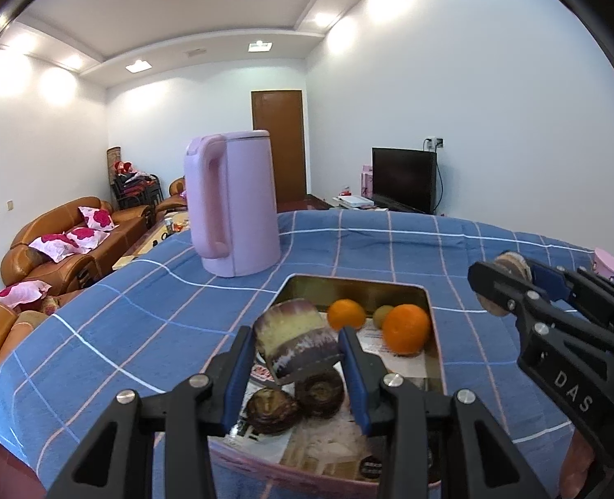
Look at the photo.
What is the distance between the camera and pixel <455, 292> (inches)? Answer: 11.9 inches
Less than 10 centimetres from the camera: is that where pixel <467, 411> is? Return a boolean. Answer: True
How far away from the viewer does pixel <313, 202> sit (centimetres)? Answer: 410.6 centimetres
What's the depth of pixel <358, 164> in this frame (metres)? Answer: 2.670 metres
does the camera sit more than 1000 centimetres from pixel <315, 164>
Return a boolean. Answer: False
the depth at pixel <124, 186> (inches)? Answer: 116.6 inches
